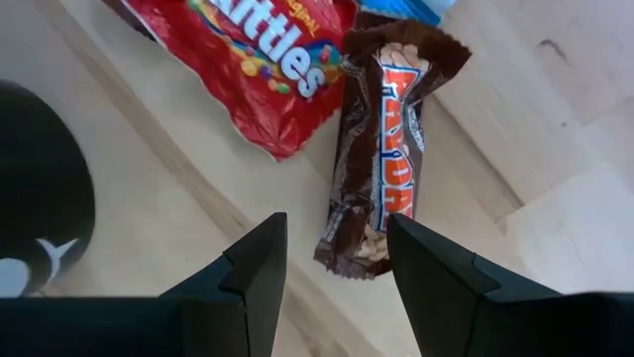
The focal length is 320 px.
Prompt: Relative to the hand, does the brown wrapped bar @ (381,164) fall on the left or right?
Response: right

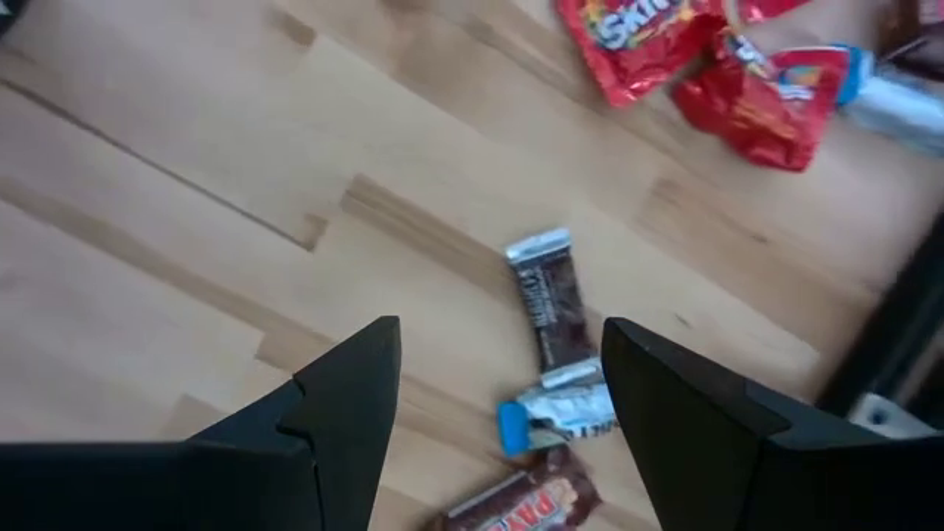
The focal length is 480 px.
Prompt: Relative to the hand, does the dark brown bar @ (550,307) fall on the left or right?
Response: right

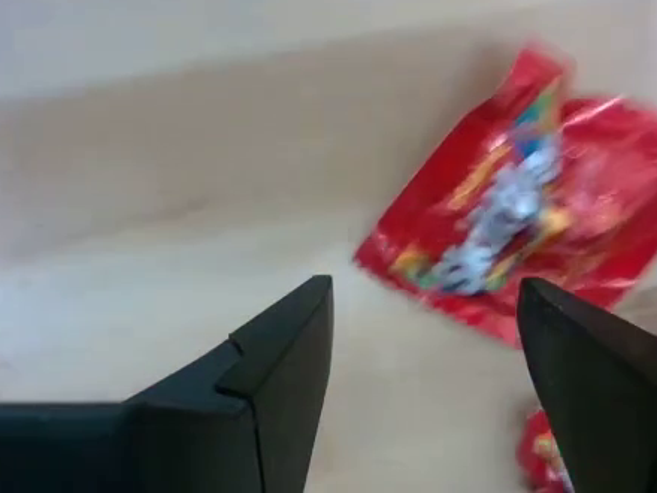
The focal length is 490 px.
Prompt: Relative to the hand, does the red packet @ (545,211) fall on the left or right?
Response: right

